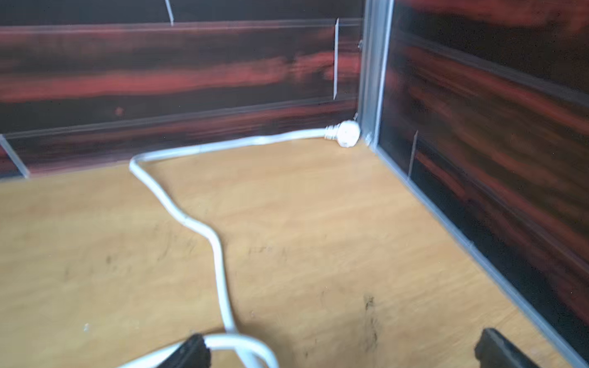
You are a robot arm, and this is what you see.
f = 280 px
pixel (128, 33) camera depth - 0.390 m
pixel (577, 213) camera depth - 0.201 m
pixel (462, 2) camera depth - 0.295 m
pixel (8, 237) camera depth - 0.324 m
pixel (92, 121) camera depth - 0.431 m
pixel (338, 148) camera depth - 0.438 m
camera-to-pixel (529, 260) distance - 0.246 m
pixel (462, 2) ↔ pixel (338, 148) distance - 0.234 m
